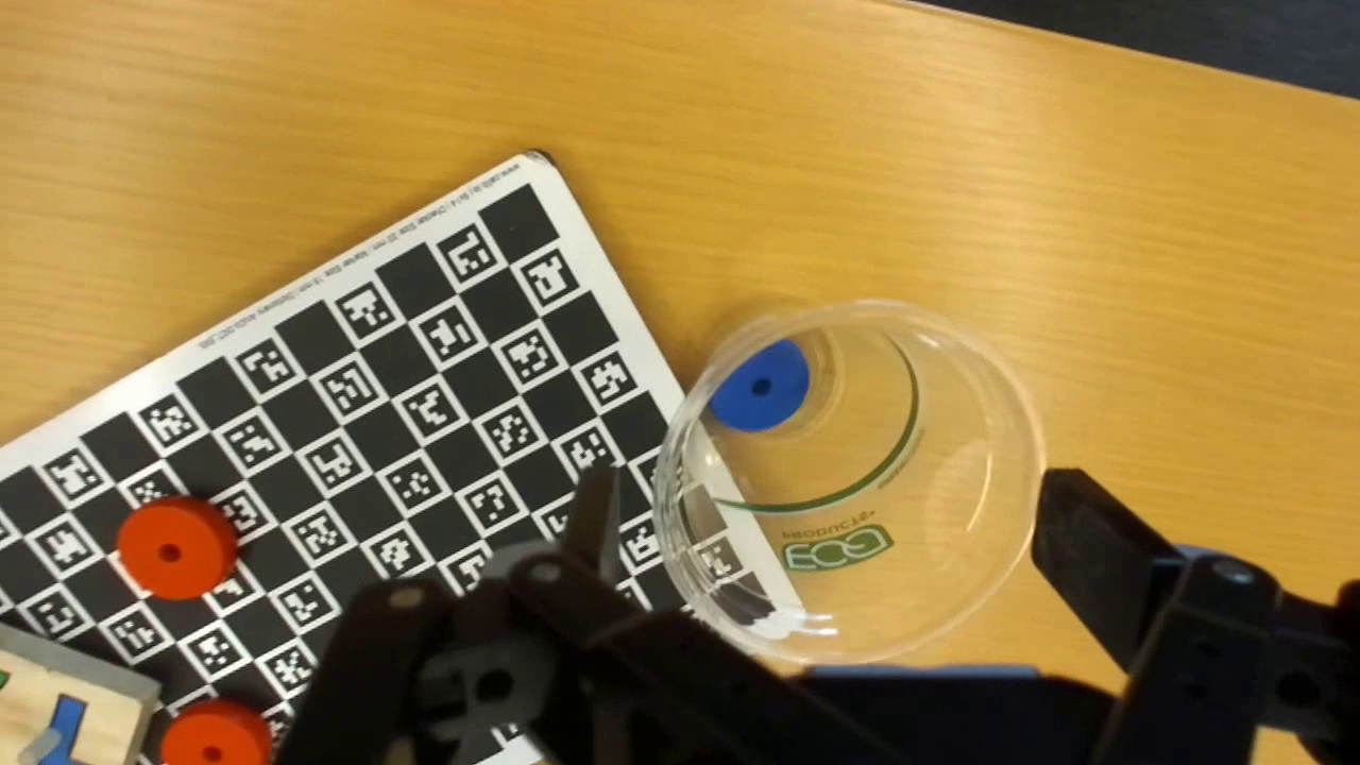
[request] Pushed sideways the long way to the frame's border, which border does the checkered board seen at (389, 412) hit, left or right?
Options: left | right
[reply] right
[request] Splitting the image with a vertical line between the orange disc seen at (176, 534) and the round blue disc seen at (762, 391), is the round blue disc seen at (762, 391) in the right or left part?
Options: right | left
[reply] right
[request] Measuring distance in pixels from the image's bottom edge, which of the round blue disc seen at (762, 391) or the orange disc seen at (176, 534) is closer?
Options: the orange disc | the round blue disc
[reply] the orange disc
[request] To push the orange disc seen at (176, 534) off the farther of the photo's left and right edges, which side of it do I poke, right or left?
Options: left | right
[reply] left
